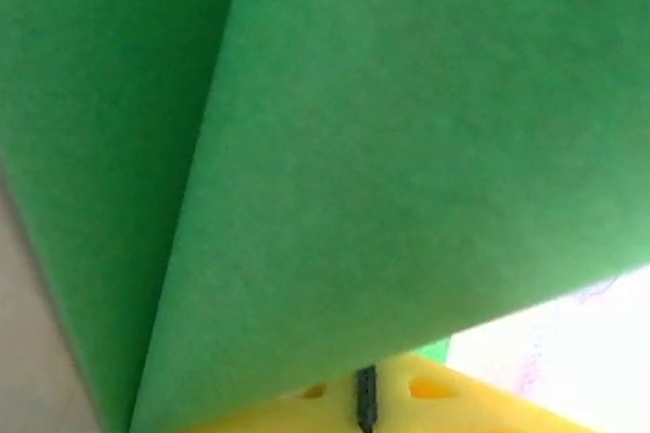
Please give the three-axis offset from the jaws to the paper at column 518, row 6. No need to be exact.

right by 0 inches; up by 2 inches; back by 1 inch

